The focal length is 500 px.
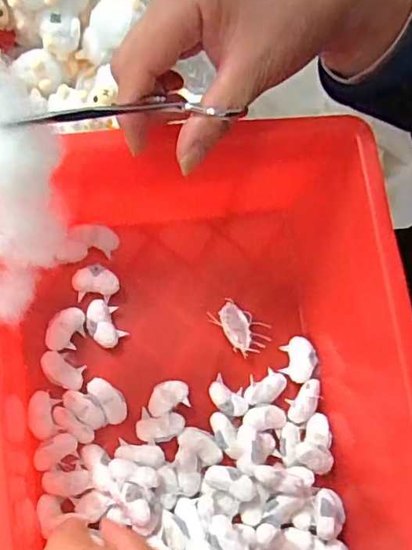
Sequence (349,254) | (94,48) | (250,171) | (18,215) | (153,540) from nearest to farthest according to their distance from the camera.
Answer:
(18,215) → (153,540) → (250,171) → (349,254) → (94,48)

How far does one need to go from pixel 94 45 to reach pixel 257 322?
60.3 centimetres

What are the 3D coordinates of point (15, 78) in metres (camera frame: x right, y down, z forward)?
(-0.285, -0.280, 0.757)

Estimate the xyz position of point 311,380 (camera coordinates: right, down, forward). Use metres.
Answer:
(0.072, 0.080, 0.376)

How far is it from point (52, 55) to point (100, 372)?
24.69 inches

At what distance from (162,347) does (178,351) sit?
12 millimetres

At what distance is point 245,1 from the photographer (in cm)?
27.7

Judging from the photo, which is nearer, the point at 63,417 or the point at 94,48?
the point at 63,417

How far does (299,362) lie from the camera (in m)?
0.38

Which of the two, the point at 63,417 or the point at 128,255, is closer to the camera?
the point at 63,417

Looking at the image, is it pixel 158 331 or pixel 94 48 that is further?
pixel 94 48

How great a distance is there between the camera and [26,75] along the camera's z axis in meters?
0.77

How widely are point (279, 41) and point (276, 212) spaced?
0.471 feet

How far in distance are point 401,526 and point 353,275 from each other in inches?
6.93

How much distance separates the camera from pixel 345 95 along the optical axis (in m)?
0.37

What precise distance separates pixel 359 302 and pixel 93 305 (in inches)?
7.61

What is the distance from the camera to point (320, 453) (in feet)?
1.14

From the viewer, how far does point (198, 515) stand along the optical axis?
0.32 metres

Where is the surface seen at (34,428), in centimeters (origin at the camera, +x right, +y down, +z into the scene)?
(-11.7, 10.5, 31.4)

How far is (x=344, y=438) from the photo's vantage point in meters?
0.37

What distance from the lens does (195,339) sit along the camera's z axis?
37.3 centimetres

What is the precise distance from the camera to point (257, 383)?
359 mm

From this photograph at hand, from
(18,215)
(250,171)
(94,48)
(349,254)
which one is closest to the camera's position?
(18,215)
